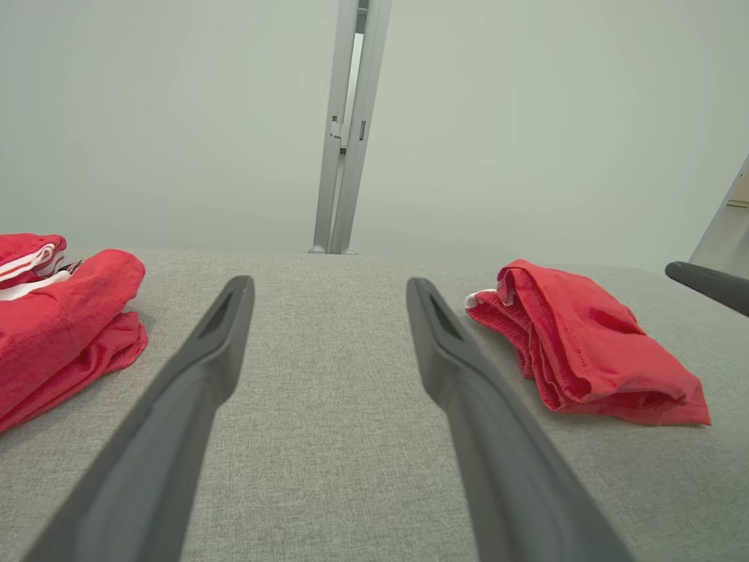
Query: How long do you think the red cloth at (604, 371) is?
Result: about 161 millimetres
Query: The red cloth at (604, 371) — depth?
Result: about 257 millimetres
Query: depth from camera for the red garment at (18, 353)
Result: about 199 millimetres
